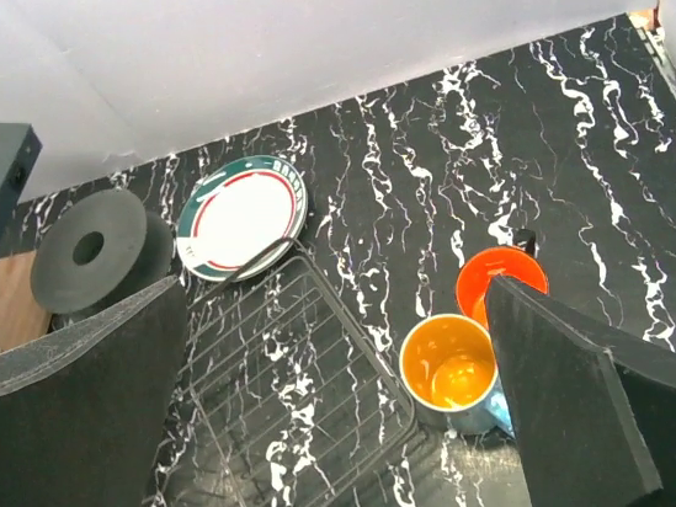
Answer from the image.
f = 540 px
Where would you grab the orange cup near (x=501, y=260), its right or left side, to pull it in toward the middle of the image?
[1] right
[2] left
2
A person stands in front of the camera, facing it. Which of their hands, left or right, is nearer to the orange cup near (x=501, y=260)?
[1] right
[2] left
2
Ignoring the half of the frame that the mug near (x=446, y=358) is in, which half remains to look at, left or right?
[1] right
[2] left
2
